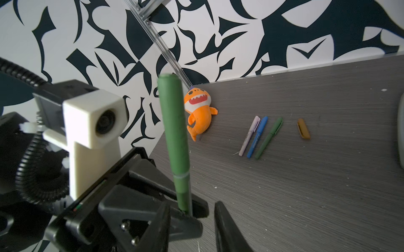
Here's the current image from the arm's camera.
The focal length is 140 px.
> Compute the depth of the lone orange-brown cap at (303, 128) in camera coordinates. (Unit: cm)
36.2 cm.
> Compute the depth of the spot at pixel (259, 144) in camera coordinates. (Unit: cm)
41.5 cm.
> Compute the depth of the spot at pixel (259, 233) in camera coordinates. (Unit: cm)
30.3 cm.
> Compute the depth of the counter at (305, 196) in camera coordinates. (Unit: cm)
29.5 cm.
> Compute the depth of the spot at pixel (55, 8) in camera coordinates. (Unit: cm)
48.6 cm.
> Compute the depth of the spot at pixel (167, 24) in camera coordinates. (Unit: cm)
65.2 cm.
